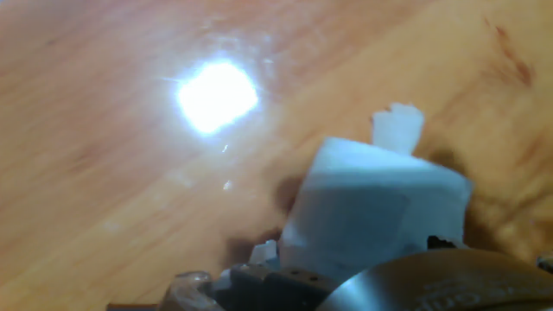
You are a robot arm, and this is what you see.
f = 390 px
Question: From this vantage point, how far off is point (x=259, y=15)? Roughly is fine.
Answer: 28 centimeters.

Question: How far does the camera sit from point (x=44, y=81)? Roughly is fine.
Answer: 27 centimeters.

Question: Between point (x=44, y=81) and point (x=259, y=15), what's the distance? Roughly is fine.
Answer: 16 centimeters.

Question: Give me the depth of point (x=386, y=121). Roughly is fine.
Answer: 29 centimeters.

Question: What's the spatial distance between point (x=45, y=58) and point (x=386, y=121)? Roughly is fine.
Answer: 25 centimeters.

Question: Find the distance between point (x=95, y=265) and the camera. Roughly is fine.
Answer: 28 centimeters.

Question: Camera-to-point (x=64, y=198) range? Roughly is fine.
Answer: 28 centimeters.

